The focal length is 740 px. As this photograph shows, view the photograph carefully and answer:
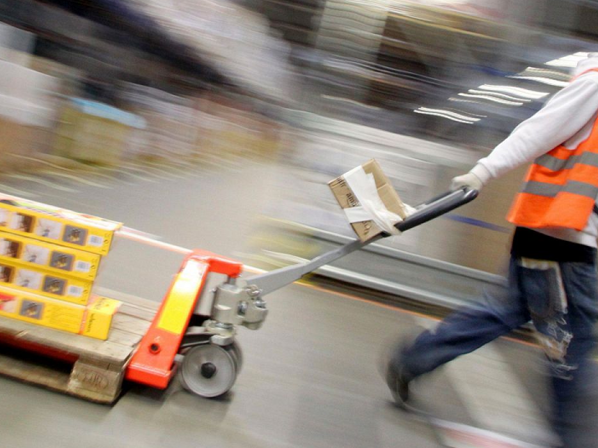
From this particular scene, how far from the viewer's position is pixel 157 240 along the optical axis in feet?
21.8

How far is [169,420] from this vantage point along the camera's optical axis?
3.04 meters

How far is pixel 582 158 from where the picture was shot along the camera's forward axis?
325cm

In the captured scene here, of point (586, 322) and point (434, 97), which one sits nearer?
point (586, 322)

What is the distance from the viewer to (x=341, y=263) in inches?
246

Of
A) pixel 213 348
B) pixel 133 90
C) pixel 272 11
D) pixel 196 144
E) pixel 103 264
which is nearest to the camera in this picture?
pixel 213 348

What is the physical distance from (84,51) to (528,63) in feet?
23.6

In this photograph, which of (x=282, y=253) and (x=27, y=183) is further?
(x=27, y=183)

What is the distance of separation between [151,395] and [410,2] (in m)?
3.88

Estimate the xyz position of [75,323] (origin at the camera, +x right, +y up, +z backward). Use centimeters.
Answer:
(-96, -43, -312)

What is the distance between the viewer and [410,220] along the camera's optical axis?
10.4ft

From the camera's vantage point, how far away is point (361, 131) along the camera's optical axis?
6031mm

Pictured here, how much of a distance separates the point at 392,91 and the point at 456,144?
2.45 ft

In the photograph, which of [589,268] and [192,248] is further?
[192,248]

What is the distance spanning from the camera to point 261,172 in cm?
1589

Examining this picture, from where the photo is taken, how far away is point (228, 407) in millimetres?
3324

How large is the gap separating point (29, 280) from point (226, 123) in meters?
15.9

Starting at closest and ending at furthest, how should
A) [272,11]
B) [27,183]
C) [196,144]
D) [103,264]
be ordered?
[103,264] < [27,183] < [196,144] < [272,11]

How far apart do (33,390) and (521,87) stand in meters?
4.68

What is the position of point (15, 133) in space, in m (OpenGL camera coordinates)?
(-2.91, 0.92, -7.47)

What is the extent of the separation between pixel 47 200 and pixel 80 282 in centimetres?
433

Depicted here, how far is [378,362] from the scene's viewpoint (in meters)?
4.60

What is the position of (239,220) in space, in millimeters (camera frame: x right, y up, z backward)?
(-702, 37, -8669)
